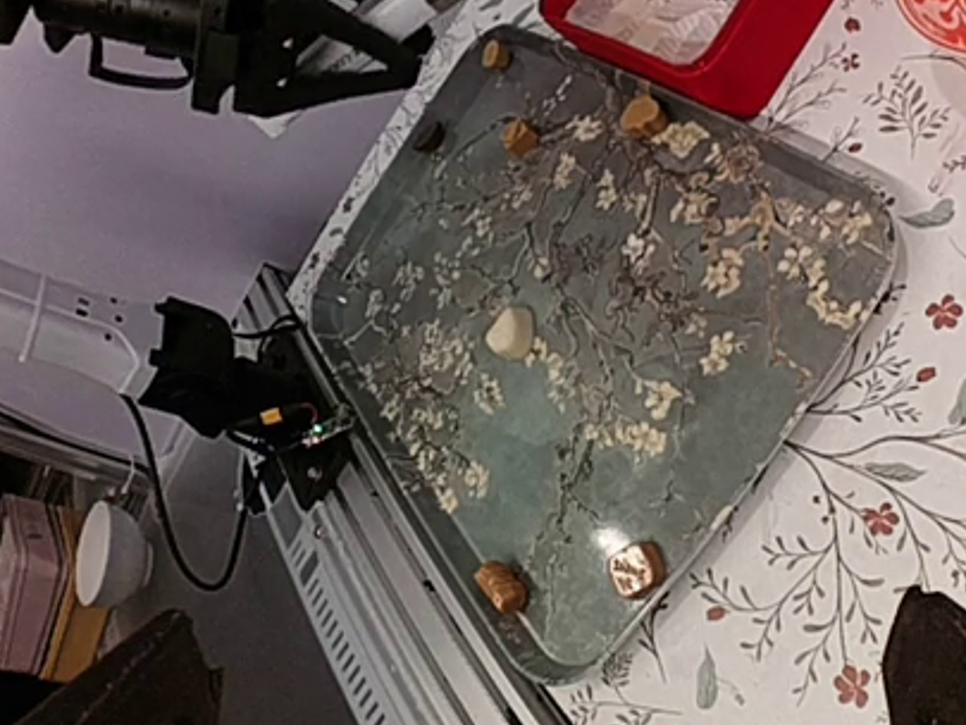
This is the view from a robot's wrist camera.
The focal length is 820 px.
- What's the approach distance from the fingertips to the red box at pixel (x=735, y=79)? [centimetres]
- Close to 37.1 cm.
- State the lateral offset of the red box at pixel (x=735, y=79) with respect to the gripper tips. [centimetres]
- 10.8 cm to the right or so.
